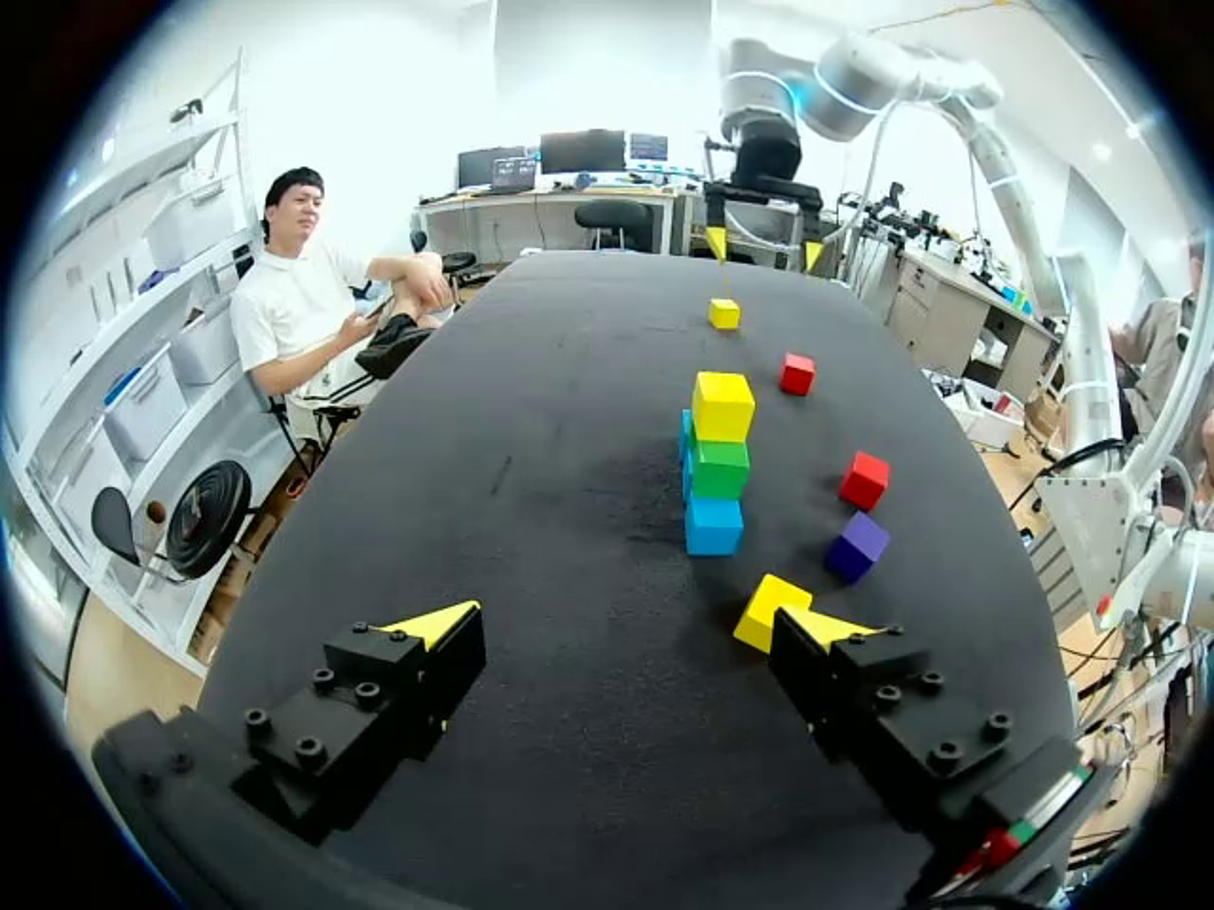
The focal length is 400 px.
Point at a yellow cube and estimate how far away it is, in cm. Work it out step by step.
Pixel: (723, 402)
Edge pixels: (693, 406), (754, 406)
Span in the image = 754 - 693 = 61 px
True span ≈ 3.5 cm
Depth = focal length · true span / span in the image = 400 · 3.5 / 61 = 23.0 cm
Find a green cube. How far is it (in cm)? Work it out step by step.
Pixel: (717, 463)
Edge pixels: (720, 442), (720, 499)
Span in the image = 499 - 442 = 57 px
True span ≈ 3.5 cm
Depth = focal length · true span / span in the image = 400 · 3.5 / 57 = 24.6 cm
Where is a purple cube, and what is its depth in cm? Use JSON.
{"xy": [862, 545], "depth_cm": 21.8}
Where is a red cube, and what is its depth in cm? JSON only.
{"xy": [865, 482], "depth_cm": 26.4}
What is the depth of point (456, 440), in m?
0.318
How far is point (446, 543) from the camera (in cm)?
24.6
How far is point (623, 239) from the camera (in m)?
1.639
